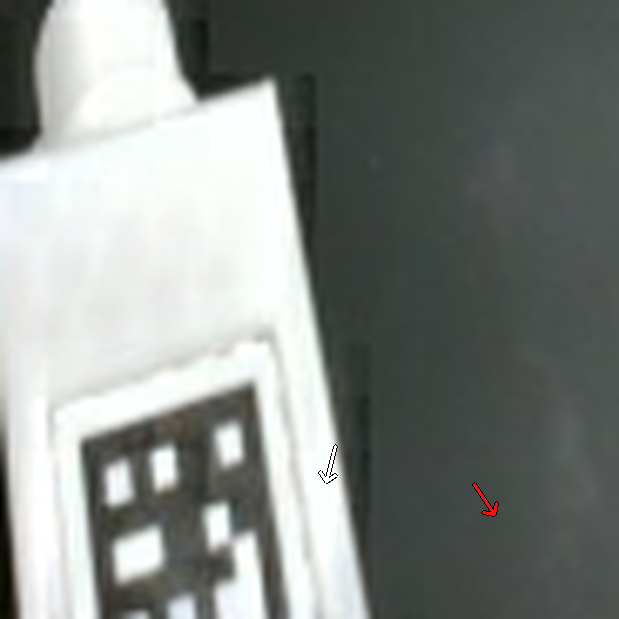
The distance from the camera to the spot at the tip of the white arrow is 11.6 centimetres.
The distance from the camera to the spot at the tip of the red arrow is 15.4 centimetres.
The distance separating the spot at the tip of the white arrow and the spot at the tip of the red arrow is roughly 4.6 centimetres.
